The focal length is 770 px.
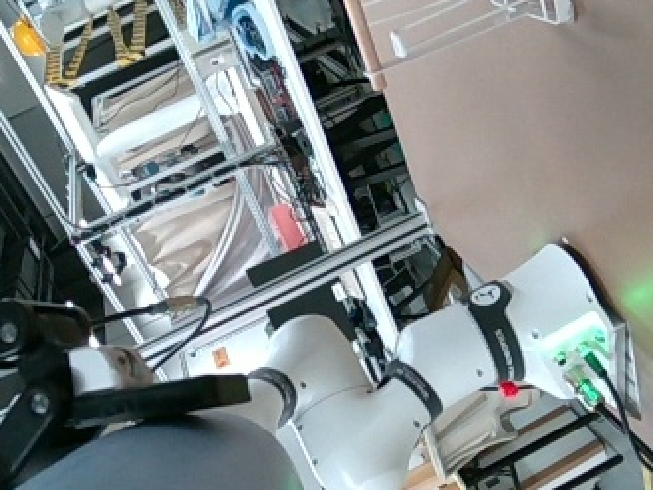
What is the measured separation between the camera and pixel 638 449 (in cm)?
101.8

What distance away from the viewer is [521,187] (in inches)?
42.50

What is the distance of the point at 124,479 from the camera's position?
0.135 metres

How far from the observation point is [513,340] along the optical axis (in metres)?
0.960

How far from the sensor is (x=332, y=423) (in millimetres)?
961

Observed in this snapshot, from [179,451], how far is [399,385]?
0.840m

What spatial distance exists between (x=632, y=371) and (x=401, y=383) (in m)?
0.294

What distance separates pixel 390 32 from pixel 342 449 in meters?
0.498

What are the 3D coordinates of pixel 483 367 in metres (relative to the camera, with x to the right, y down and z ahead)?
(0.200, 0.158, 0.964)

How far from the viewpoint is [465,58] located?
1.087m

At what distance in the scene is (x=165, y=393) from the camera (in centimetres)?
19.0

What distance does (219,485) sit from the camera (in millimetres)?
146

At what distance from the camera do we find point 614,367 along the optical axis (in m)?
0.950

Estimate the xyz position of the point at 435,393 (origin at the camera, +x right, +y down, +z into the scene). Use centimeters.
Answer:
(14.0, 19.2, 96.9)

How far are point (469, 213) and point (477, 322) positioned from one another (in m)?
0.456

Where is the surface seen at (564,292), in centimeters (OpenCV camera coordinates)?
(30.0, 6.1, 95.4)
